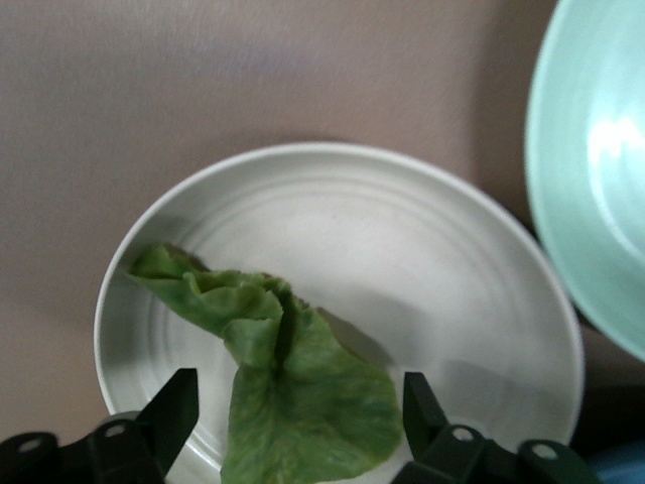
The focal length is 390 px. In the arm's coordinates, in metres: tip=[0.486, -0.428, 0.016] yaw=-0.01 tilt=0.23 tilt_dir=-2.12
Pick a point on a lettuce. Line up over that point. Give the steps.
Lettuce: at (314, 417)
Spot straight below the gripper: (303, 386)
Offset right in the picture ≈ 0.005 m
Offset up in the picture ≈ -0.017 m
Picture right, in the arm's axes = (cos(yaw), sin(yaw)) = (cos(-0.01), sin(-0.01)) = (1.000, -0.010)
Picture up, in the arm's axes = (-sin(yaw), cos(yaw)) = (0.010, 1.000)
Move = offset right × picture right + offset up × picture up = 0.005 × (1.000, -0.010) + (-0.017) × (0.010, 1.000) = (0.005, -0.017) m
Goal = tip + move = (0.486, -0.428) + (0.005, -0.017) = (0.491, -0.445) m
Distance to move = √(0.005² + (-0.017)²) = 0.018 m
Already lined up (within 0.02 m)? 0.018 < 0.02, so yes
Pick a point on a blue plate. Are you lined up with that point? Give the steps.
Blue plate: at (586, 123)
Spot straight below the gripper: (303, 386)
Offset right in the picture ≈ 0.099 m
Offset up in the picture ≈ 0.106 m
Picture right, in the arm's axes = (cos(yaw), sin(yaw)) = (cos(-0.01), sin(-0.01)) = (1.000, -0.010)
Picture up, in the arm's axes = (-sin(yaw), cos(yaw)) = (0.010, 1.000)
Move = offset right × picture right + offset up × picture up = 0.099 × (1.000, -0.010) + 0.106 × (0.010, 1.000) = (0.100, 0.105) m
Goal = tip + move = (0.486, -0.428) + (0.100, 0.105) = (0.586, -0.323) m
Distance to move = √(0.100² + 0.105²) = 0.145 m
Lined up (within 0.02 m)? 0.145 ≥ 0.02, so no
